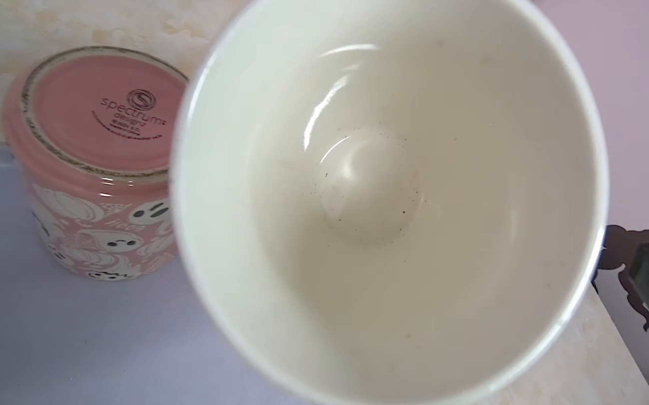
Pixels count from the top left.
- the point at 159,404/the point at 583,9 closer to camera: The point at 159,404.
- the point at 36,208 depth value: 18.1 cm.
- viewer distance to the point at 71,174: 15.5 cm.
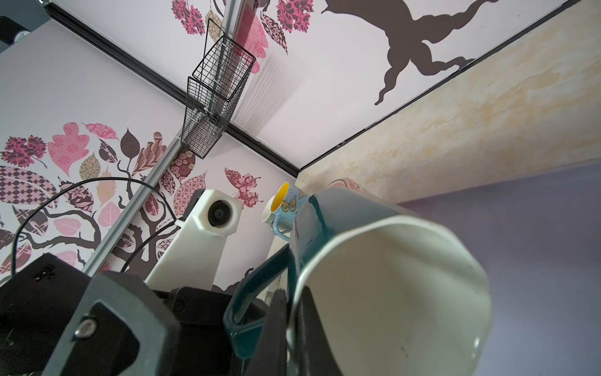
- the point at 283,341/the point at 474,61 closer to camera: The point at 283,341.
- the point at 497,234 depth value: 22.1 cm.
- viewer distance to the point at 163,225: 70.4 cm.
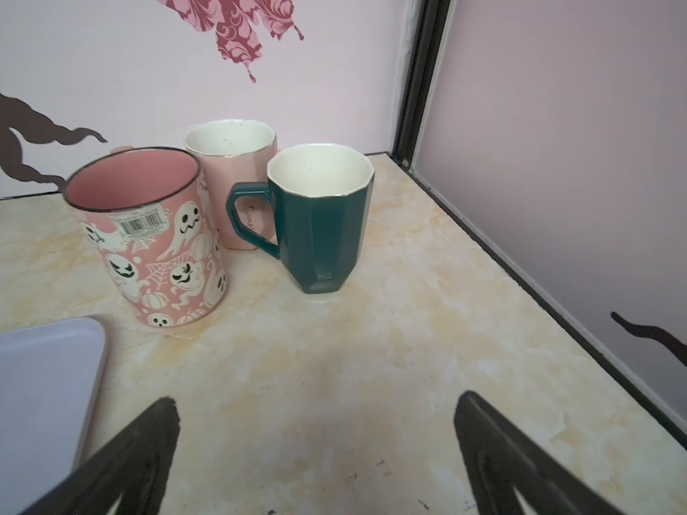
- the point at 247,110/the point at 584,61 closer to camera: The point at 584,61.
- the point at 28,193 depth value: 37.9 cm.
- viewer distance to the point at 609,23: 27.2 cm.
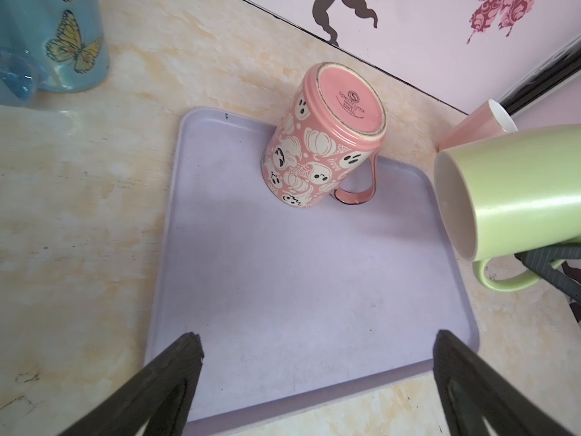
- the point at 181,162/the point at 531,332 closer to camera: The point at 181,162.
- the point at 442,80 depth value: 57.7 cm.
- viewer distance to the point at 421,366: 26.4 cm.
